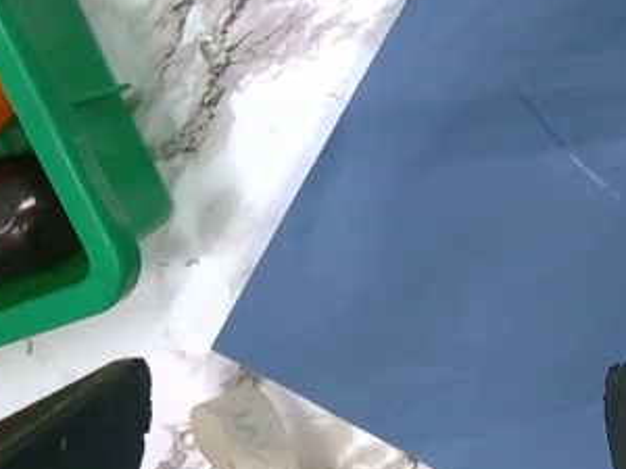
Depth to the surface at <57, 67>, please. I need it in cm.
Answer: 27.0
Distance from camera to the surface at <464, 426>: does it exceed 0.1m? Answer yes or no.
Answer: Yes
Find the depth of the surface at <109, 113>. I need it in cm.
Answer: 29.1
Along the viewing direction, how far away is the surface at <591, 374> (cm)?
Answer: 27.8
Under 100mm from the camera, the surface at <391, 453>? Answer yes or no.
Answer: No
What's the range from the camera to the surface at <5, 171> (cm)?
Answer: 29.5
